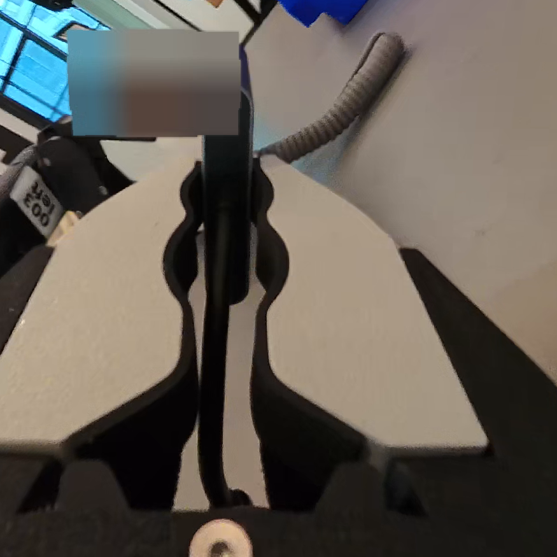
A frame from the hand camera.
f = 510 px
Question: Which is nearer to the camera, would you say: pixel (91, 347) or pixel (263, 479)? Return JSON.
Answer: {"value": "pixel (91, 347)"}

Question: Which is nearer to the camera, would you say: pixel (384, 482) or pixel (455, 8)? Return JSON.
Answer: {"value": "pixel (384, 482)"}

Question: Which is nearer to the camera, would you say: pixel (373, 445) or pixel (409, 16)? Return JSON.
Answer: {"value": "pixel (373, 445)"}

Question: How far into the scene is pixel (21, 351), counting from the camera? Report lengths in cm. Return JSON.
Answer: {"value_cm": 7.3}

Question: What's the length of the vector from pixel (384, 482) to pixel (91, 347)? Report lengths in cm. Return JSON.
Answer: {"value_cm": 4.3}

